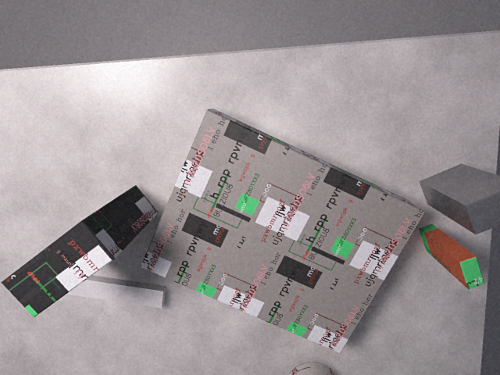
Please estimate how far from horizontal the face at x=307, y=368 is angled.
90°

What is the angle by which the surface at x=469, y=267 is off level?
0°

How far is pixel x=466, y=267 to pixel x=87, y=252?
26.6 centimetres

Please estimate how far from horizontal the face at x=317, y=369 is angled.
90°

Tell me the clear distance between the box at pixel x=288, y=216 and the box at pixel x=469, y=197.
1.3 centimetres

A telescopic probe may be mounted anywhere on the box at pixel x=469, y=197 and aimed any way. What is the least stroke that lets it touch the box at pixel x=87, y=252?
23.8 centimetres

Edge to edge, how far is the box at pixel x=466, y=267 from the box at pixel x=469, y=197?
1.9 centimetres

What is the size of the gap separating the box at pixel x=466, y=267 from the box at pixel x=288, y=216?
2.0 centimetres

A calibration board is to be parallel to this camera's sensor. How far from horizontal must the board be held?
13°

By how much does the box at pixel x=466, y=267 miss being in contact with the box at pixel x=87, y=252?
24.1 centimetres

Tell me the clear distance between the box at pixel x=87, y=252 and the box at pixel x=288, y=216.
0.8 centimetres

